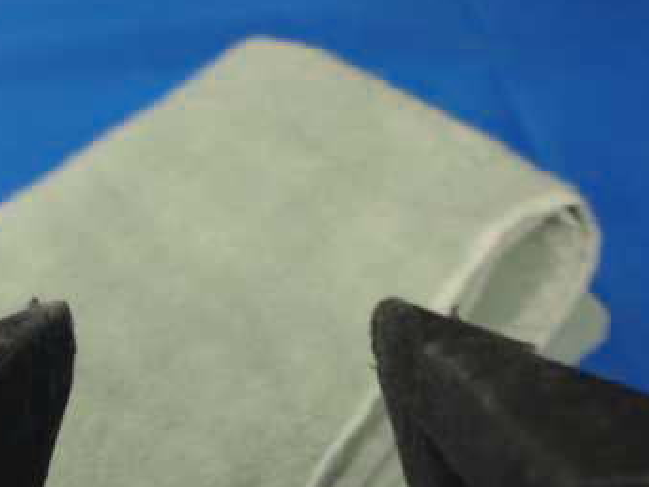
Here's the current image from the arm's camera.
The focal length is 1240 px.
(1) Please give distance of pixel (6, 331) from pixel (528, 387). (Unit: inches) Leave out the unit.
Solution: 2.2
(2) From this vantage point, how far off is pixel (6, 331) (inches)? Leave out the unit.
Solution: 5.2
(3) Range to pixel (528, 387) (inches)? Leave out the unit.
Solution: 4.5
(4) So which is further, pixel (600, 440) or pixel (474, 352)?
Solution: pixel (474, 352)
(5) Along the viewing direction, how far away is pixel (2, 417) (inches)? Leave out the unit.
Solution: 4.7
(6) Let me know the depth of pixel (590, 438). (Unit: inches) Leave out the unit.
Solution: 3.9
(7) Pixel (600, 440) is how far from pixel (2, 417) (inches)? Leave out the unit.
Solution: 2.3
